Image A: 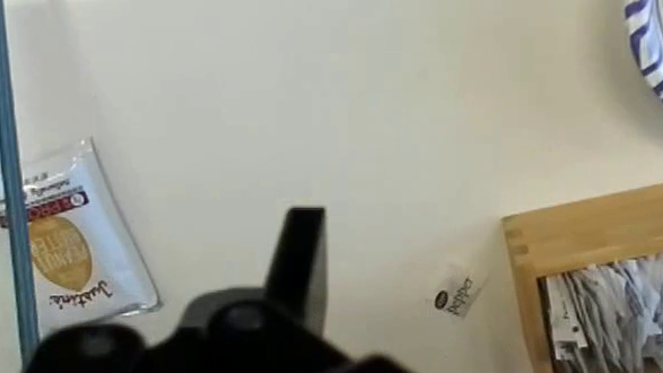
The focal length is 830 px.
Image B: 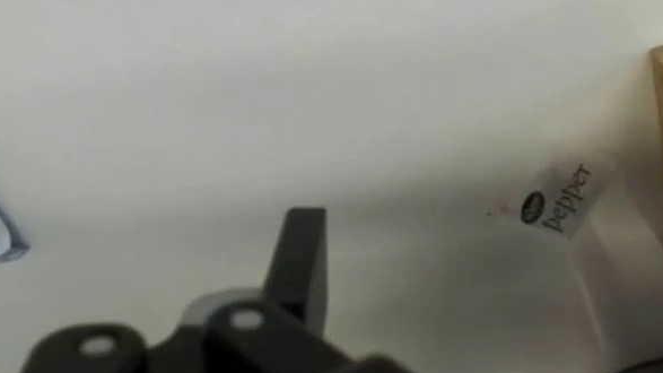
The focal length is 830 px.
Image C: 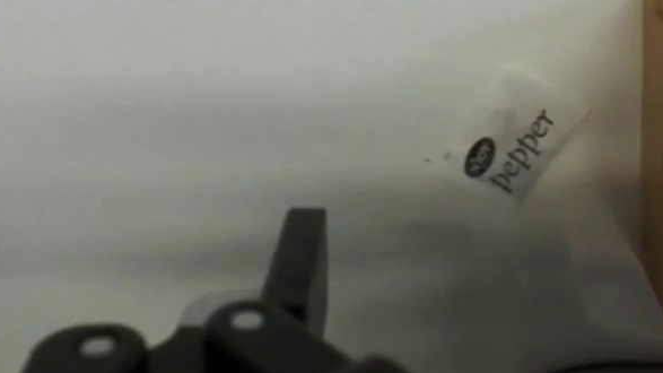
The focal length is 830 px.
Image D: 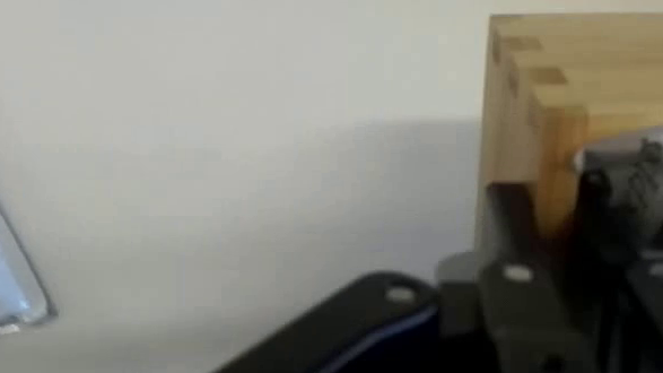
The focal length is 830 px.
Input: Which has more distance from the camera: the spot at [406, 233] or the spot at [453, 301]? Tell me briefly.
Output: The spot at [406, 233] is further.
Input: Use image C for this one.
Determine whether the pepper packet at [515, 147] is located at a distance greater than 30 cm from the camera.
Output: Nope
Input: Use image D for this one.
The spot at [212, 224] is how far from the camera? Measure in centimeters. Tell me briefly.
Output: The camera is 31.3 cm from the spot at [212, 224].
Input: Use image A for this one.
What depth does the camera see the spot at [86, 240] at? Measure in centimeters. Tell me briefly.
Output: Its depth is about 47.9 cm.
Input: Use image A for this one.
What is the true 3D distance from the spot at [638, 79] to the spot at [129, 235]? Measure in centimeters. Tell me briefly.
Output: I get 29.5 cm.
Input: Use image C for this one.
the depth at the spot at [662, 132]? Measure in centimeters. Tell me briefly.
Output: Its depth is about 19.5 cm.
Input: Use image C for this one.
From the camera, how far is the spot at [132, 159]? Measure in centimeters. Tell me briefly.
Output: About 22.5 cm.
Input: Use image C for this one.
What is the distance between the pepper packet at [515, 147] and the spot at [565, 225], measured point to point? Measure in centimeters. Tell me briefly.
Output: It's about 3.0 cm.
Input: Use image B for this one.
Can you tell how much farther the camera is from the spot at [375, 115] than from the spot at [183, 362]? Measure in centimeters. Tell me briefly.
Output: My estimate is 13.3 cm.
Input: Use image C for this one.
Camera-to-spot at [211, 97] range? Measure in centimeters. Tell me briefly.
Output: That's 21.5 cm.
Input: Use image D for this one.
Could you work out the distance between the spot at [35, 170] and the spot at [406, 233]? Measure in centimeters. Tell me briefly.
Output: Roughly 13.6 cm in a straight line.
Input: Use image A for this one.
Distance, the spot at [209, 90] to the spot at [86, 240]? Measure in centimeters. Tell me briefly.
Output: Around 11.3 cm, point to point.
